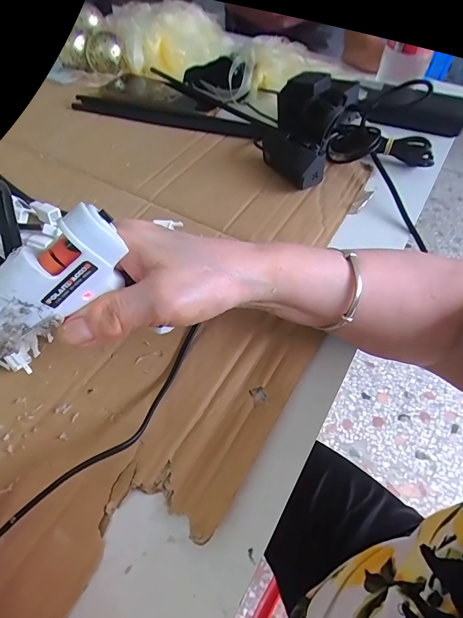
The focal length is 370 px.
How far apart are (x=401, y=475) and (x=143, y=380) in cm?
94.6

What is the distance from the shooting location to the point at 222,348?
28.4 cm

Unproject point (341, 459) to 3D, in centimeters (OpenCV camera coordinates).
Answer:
(14.9, 20.3, 49.7)

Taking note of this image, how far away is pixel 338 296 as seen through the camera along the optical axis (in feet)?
0.785

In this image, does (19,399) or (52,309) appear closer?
(52,309)

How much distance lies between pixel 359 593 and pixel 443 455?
90.2 cm

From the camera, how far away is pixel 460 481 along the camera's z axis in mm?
964

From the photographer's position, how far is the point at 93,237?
6.51 inches

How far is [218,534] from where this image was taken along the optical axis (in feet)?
0.704

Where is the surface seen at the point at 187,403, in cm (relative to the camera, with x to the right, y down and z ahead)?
(-3.1, 6.7, 26.0)

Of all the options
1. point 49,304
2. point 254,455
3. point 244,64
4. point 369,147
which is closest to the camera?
point 49,304

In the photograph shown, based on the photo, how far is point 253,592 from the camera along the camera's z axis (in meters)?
0.818

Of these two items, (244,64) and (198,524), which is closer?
(198,524)

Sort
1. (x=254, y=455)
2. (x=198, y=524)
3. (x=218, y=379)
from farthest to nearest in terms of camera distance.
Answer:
(x=218, y=379), (x=254, y=455), (x=198, y=524)

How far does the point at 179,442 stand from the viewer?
24.4cm

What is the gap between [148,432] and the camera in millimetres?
245

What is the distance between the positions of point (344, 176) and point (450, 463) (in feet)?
3.030

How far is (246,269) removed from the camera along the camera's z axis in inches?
8.23

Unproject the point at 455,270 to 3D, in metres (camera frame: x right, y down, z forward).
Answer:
(0.165, -0.028, 0.270)

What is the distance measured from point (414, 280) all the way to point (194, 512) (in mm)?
208

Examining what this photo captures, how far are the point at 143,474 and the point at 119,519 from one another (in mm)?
27

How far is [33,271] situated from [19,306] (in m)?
0.018
